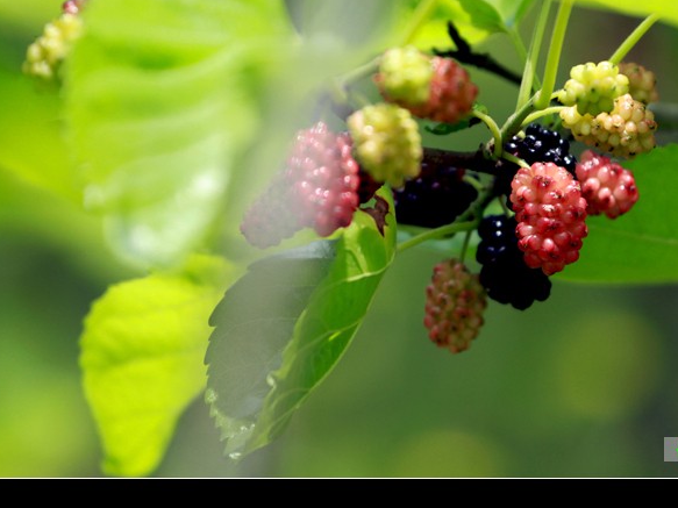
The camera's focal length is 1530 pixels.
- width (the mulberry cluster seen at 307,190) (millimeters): 15
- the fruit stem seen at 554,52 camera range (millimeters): 284
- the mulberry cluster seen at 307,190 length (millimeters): 24
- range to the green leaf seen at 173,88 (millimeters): 235
